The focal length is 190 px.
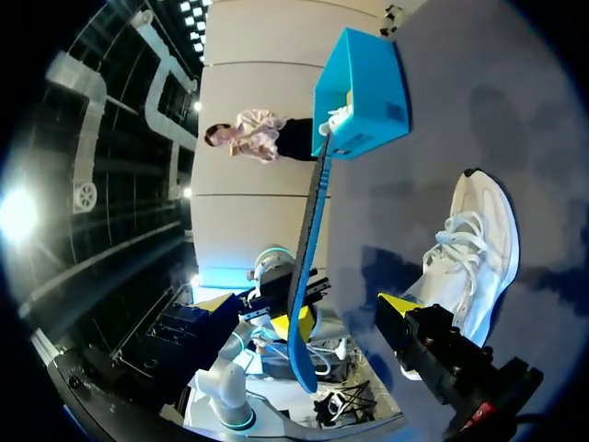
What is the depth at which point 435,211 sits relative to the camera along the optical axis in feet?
0.973

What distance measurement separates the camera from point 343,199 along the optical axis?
759 millimetres

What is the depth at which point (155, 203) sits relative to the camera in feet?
12.953

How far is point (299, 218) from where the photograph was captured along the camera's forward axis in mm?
1965

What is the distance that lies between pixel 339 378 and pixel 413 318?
3266mm

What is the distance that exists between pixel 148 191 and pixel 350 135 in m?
5.315

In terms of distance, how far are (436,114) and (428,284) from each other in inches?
12.14

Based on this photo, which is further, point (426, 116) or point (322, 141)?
point (322, 141)

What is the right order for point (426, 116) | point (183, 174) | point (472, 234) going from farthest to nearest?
point (183, 174), point (426, 116), point (472, 234)

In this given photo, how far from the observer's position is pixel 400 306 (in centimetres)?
8.4

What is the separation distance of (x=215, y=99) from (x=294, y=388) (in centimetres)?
388.7

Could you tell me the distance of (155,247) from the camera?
13.264ft

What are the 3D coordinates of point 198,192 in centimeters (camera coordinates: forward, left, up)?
(171.4, 110.3, 33.8)

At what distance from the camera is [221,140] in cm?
135.8

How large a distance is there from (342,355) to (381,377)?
1.357 meters

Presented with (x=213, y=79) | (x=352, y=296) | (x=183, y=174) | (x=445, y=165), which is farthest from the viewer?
(x=183, y=174)

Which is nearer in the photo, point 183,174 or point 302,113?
point 302,113

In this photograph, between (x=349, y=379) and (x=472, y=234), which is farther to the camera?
(x=349, y=379)

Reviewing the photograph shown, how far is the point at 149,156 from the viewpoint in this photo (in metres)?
3.473

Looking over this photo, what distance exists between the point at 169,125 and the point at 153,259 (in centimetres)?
367.0

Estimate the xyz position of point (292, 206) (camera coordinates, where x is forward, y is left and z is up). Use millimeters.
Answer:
(1920, 153, 196)

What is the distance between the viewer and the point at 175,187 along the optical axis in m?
4.599

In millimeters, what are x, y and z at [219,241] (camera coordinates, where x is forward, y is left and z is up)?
(1889, 928, -161)
